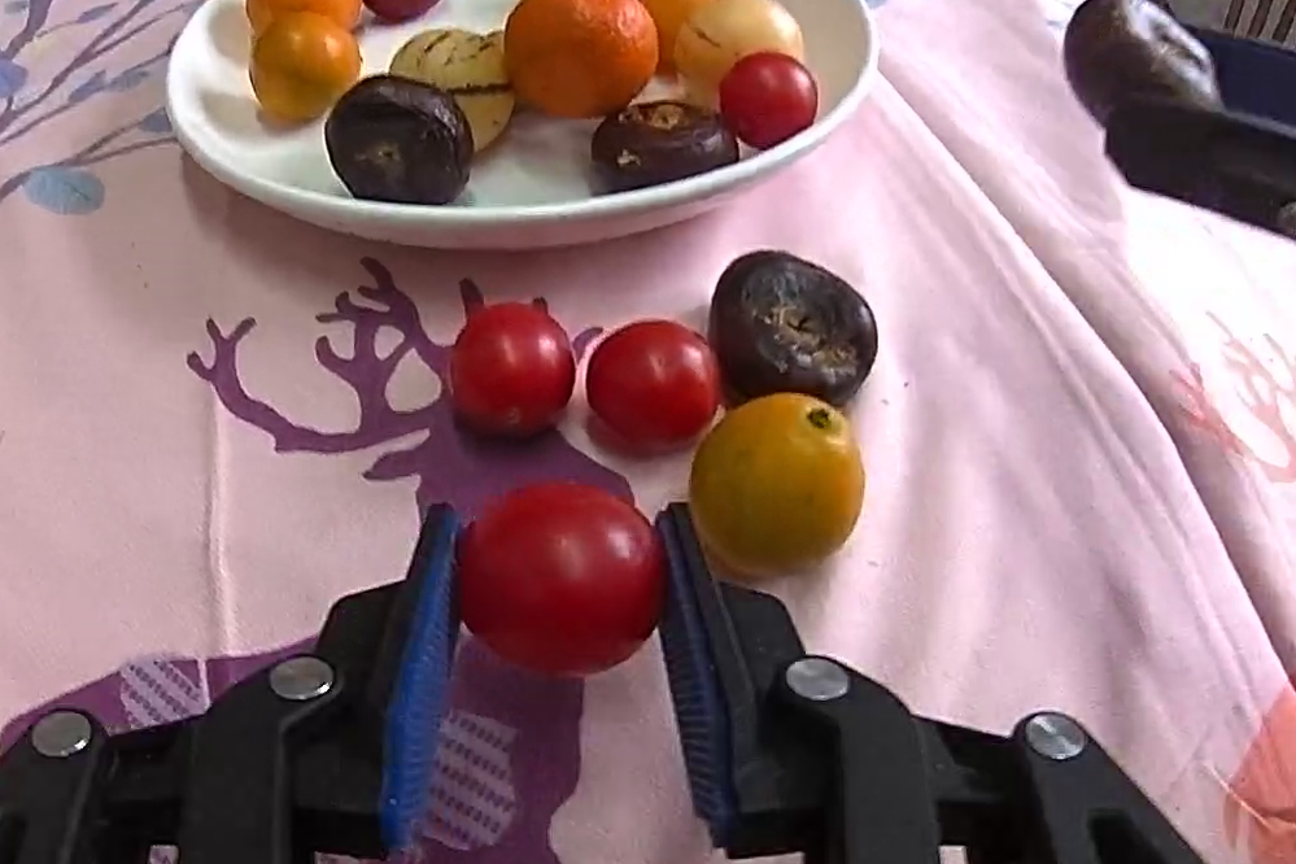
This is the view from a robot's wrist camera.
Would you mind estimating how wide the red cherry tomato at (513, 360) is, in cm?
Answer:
About 2.8cm.
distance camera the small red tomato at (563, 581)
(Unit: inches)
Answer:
It's 4.0in away.
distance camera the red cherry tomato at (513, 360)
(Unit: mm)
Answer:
Looks like 175mm.
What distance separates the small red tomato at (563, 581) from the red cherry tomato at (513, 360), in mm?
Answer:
Just about 78mm.
